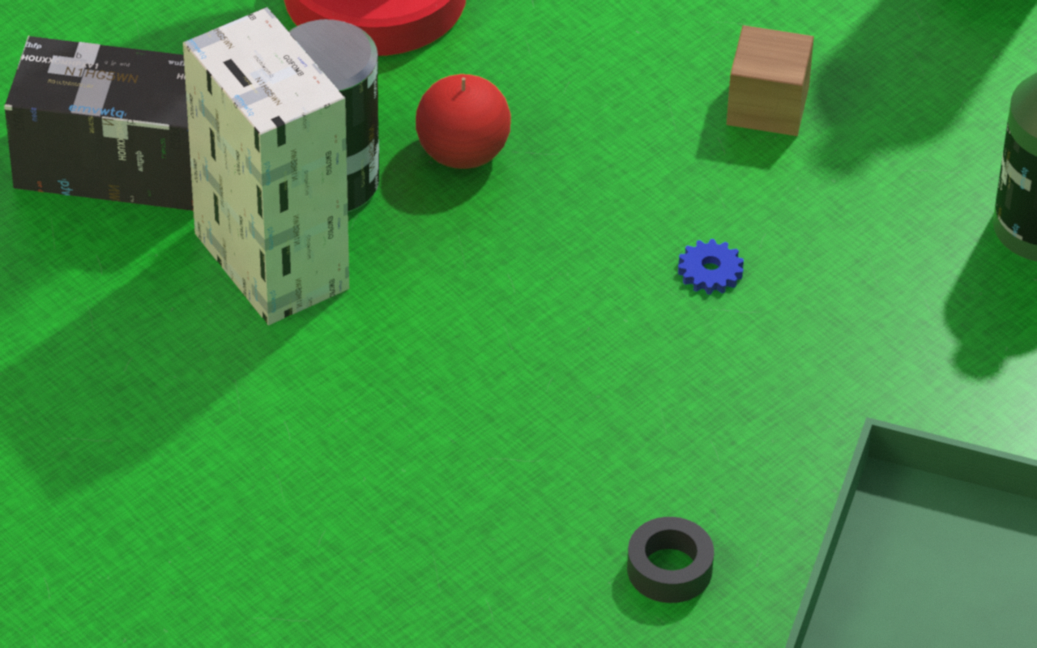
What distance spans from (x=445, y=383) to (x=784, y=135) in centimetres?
31.8

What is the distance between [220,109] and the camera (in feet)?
8.234

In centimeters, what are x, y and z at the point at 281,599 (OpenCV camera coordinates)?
(-14.3, 16.7, 244.8)

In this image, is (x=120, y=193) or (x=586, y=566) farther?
(x=120, y=193)

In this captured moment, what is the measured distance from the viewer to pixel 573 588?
245.7 centimetres

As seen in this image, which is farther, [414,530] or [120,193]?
[120,193]

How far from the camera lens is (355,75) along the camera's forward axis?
2577mm

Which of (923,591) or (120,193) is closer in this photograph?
(923,591)

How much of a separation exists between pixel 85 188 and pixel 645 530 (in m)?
0.465

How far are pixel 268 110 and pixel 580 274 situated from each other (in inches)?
10.41

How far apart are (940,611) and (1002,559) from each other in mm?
58

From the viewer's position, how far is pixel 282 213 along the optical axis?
8.297ft

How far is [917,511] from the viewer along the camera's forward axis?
2498mm

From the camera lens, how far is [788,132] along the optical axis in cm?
271.7

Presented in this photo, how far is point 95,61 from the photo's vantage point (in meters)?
2.645

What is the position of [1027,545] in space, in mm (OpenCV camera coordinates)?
(312, 136, 2481)

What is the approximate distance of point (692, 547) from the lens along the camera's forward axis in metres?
2.465
